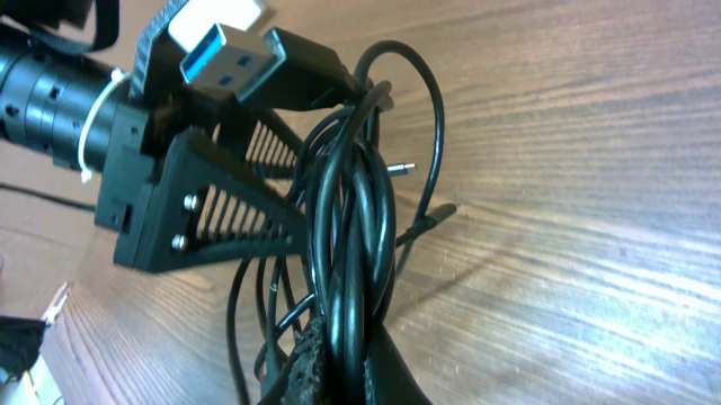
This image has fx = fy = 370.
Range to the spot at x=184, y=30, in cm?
About 16.0 cm.

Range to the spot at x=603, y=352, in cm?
About 22.6 cm.

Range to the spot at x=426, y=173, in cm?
About 35.2 cm.

